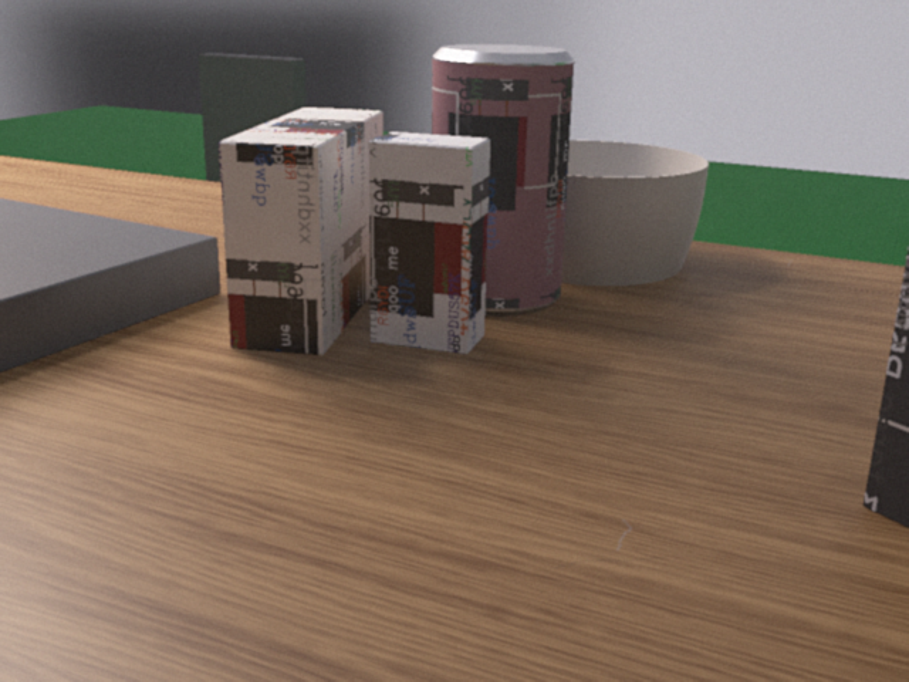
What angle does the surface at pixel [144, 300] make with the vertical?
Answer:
0 deg
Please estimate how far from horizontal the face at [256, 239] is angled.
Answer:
90 deg
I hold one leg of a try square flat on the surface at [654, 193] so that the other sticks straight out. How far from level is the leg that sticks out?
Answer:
2 deg
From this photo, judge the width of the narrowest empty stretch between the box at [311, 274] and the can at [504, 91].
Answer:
3 centimeters
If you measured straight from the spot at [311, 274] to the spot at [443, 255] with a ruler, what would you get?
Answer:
6 centimeters
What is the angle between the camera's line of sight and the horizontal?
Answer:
20 deg
